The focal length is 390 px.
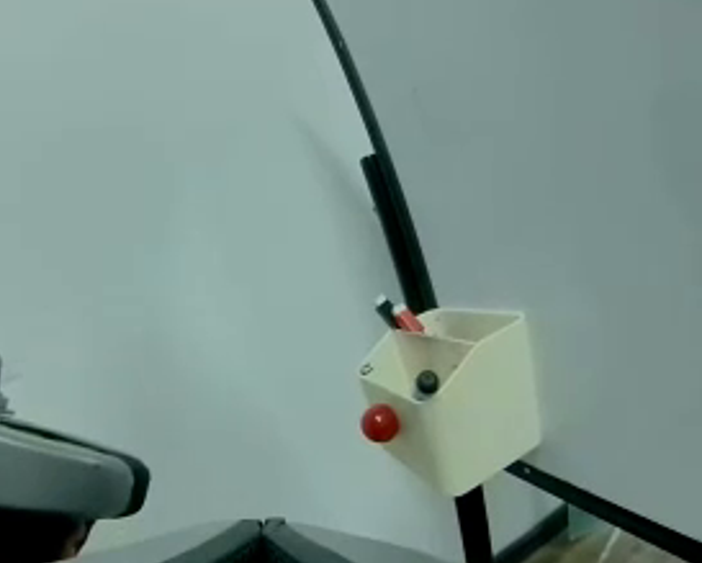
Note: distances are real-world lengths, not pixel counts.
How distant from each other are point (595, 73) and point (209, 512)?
85.5 centimetres

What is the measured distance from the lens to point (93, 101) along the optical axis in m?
0.64

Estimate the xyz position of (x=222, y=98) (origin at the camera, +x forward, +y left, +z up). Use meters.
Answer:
(0.754, 0.256, 0.390)

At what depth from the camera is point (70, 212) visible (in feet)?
2.00

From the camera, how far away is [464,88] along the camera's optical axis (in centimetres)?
26.3

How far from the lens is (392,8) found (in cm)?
28.7

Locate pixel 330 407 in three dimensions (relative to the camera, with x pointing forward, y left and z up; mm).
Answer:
(795, 38, -265)

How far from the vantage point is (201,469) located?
67.1cm

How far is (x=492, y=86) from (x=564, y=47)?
0.06 meters

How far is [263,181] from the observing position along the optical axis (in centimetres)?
77.5

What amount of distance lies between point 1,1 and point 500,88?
1.05 m

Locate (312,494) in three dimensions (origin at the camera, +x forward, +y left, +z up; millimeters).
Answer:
(763, 70, -459)

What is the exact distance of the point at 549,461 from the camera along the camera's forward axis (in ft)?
0.96

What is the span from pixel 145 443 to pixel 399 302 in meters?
0.61

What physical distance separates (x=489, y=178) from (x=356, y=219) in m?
0.59

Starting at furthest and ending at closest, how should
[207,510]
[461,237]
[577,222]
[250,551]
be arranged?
[207,510] → [461,237] → [577,222] → [250,551]

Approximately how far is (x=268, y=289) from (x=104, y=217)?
352 mm

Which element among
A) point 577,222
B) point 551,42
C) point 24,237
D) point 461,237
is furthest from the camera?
point 24,237

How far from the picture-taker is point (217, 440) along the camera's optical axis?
69.1 cm

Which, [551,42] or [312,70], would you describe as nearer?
[551,42]

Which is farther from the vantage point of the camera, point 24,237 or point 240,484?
point 240,484

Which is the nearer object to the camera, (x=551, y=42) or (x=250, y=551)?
(x=250, y=551)

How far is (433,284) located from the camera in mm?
376
